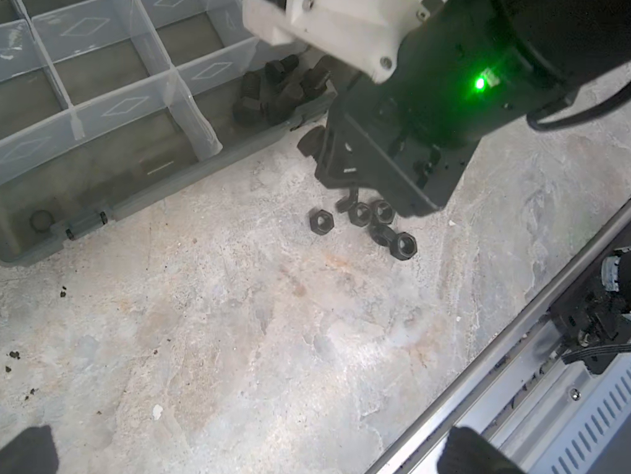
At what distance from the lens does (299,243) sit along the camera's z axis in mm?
351

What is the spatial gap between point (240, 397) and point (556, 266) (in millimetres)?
346

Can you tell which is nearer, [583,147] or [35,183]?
[35,183]

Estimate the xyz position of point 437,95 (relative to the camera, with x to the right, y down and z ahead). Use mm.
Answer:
(51, -58, 186)

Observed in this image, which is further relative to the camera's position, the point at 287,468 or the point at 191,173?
the point at 287,468

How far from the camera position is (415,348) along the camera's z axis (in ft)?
1.25

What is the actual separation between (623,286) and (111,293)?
481 millimetres

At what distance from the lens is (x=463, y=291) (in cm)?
41.4

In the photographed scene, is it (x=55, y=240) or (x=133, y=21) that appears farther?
(x=133, y=21)

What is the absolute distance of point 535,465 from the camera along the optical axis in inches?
16.06

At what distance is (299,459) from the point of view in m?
0.33

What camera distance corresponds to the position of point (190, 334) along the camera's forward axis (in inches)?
11.93

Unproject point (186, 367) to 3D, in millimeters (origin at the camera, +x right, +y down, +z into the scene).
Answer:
(-96, 89, 298)

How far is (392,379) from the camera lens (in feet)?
1.21

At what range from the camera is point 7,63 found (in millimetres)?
254

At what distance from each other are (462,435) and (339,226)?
0.28 metres

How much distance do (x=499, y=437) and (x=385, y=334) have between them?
13.2cm

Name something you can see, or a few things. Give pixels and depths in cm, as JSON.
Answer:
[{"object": "bare marbled grey bench", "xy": [125, 328], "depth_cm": 28.4}]
